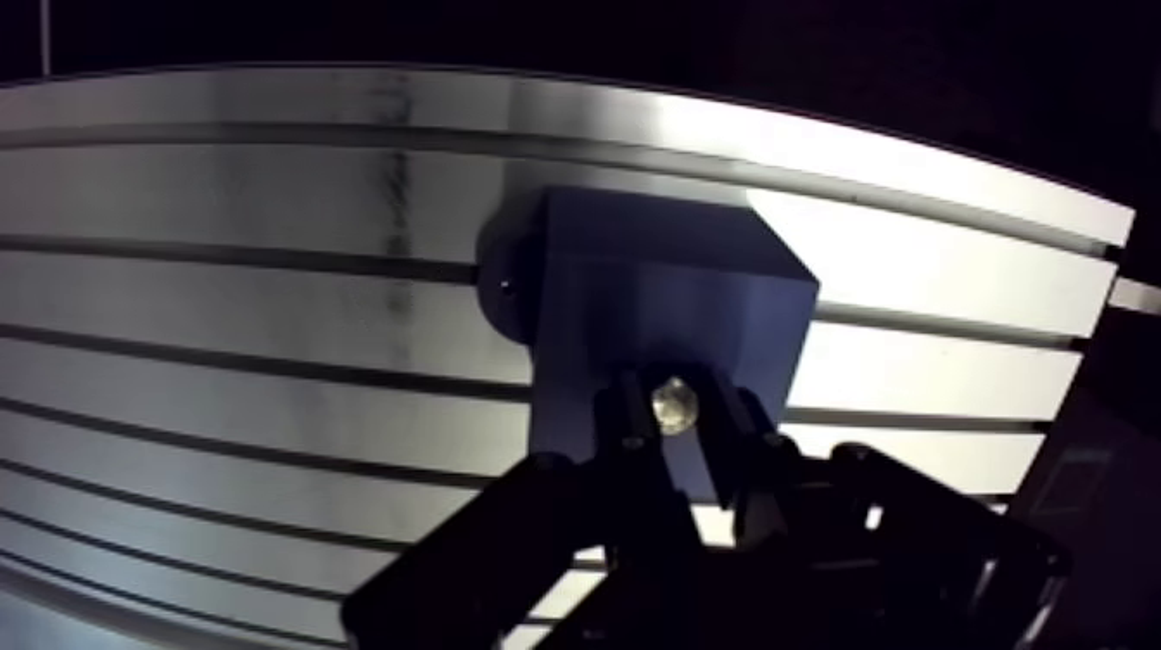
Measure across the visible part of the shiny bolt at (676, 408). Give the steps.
True span: about 1.4 cm
Endpoints: (666, 383), (685, 429)
Span in pixels = sqrt((685 - 666)^2 + (429 - 383)^2) = 50 px
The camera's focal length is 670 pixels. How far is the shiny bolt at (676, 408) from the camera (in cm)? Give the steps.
Distance from the camera = focal length * true span / span in pixels = 670 * 1.4 / 50 = 18.8 cm
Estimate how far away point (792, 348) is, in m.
0.179
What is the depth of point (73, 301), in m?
0.250
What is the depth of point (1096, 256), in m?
0.238
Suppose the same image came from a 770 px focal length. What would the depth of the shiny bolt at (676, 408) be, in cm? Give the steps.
Distance from the camera = focal length * true span / span in pixels = 770 * 1.4 / 50 = 21.6 cm
